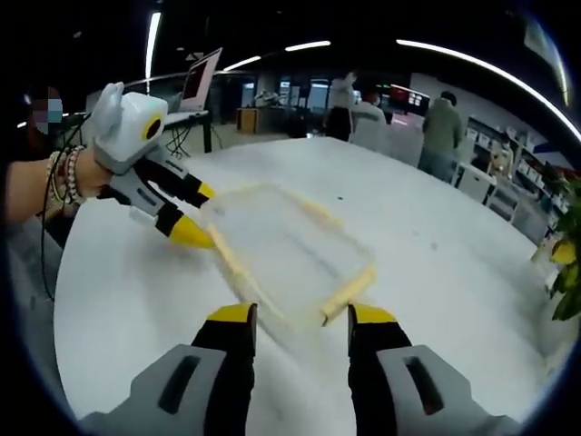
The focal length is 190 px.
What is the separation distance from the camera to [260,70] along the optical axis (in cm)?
421.2

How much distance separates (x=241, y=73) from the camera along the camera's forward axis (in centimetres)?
421.4

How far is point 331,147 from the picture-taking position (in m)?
0.797

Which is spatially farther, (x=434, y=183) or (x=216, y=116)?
(x=216, y=116)

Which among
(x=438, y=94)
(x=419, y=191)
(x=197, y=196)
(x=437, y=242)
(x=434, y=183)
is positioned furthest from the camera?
(x=438, y=94)

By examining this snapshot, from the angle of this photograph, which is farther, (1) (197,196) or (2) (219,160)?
(2) (219,160)

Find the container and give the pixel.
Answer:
[287,245]

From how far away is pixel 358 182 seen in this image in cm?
47.4

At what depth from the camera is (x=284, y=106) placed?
462.9 cm

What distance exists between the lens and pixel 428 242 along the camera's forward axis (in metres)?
0.286

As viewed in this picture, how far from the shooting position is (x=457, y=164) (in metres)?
1.751

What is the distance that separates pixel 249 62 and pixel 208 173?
5871 millimetres

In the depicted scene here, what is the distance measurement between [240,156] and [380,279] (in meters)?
0.537

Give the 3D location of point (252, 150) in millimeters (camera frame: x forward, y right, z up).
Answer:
(646, -165, 256)

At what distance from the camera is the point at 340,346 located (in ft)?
0.481

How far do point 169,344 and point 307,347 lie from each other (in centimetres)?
13.1

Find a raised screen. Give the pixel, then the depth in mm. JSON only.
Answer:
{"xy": [200, 82], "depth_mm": 509}

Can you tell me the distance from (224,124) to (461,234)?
588.7 cm

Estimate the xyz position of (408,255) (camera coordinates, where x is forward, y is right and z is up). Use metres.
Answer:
(0.255, 0.166, -0.052)
